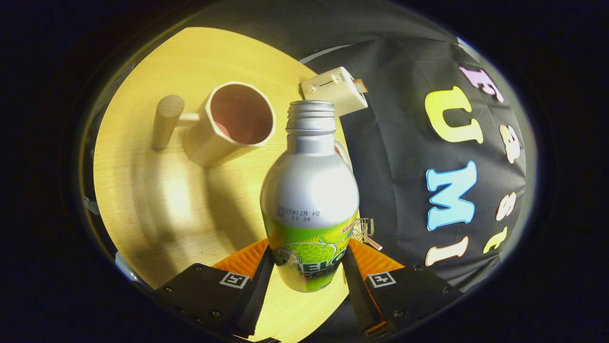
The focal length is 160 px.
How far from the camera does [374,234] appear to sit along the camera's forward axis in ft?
2.315

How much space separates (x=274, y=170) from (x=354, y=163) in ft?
2.281

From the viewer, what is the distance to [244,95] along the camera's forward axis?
0.571 feet

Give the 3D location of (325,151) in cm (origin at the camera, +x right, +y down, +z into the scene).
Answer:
(0.9, -1.7, 8.5)

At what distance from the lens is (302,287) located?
0.117m

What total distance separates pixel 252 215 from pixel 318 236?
210 millimetres

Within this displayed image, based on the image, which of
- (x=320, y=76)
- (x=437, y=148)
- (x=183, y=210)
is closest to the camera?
(x=183, y=210)

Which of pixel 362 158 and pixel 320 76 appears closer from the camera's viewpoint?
pixel 320 76

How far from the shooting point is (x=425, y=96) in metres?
0.489

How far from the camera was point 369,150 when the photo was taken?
2.268ft

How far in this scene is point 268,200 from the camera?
0.087 meters

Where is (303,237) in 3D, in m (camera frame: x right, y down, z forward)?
(-0.003, 0.039, 0.083)

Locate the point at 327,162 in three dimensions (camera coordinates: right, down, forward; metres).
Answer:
(0.010, -0.009, 0.084)

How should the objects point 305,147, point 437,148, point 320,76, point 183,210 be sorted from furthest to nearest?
point 437,148
point 320,76
point 183,210
point 305,147

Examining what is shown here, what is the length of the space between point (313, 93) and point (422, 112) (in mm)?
524

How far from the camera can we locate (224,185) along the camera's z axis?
23.0 cm

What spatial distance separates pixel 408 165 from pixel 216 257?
2.484 ft

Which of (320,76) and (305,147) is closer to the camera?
(305,147)

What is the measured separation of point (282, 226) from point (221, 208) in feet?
0.601

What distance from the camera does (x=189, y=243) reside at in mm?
158

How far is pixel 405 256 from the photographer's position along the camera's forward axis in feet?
2.012

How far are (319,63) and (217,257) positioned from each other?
1.178m

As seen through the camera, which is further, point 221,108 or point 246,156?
point 246,156
